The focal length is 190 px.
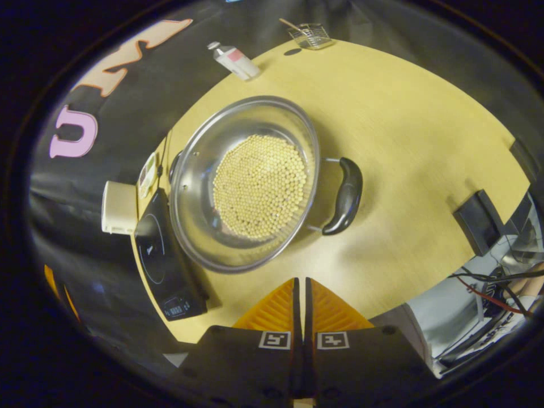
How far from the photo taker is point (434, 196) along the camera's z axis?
0.16m

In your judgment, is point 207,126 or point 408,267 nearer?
point 408,267

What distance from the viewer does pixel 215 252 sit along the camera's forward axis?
0.26 metres

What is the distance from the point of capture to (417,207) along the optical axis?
174 mm

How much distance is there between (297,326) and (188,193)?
0.31 meters

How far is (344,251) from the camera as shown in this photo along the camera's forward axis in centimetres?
21.7

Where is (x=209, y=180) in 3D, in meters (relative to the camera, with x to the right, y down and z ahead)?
(-0.123, -0.052, 0.342)

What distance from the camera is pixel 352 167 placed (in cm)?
15.2

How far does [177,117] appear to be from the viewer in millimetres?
559

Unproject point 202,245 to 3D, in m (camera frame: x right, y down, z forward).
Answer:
(-0.112, 0.071, 0.266)

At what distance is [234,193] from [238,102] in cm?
18.2

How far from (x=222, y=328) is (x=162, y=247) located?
1.253 ft

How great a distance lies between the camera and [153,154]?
58.3 cm

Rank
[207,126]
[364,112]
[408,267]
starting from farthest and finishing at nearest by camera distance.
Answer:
[207,126] > [364,112] > [408,267]

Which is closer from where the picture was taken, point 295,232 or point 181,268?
point 295,232

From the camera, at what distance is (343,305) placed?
9.1 cm

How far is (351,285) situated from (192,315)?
344 millimetres

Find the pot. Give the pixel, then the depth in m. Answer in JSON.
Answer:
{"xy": [245, 182], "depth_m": 0.312}
